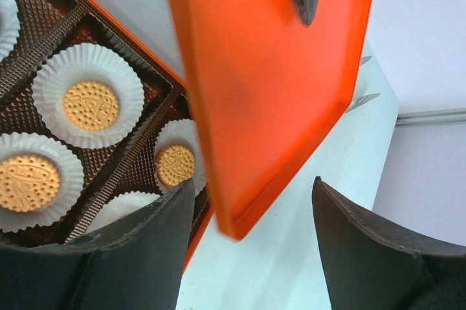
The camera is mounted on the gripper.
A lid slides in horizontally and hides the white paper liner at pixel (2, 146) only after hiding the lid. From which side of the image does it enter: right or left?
right

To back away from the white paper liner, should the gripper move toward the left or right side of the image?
right

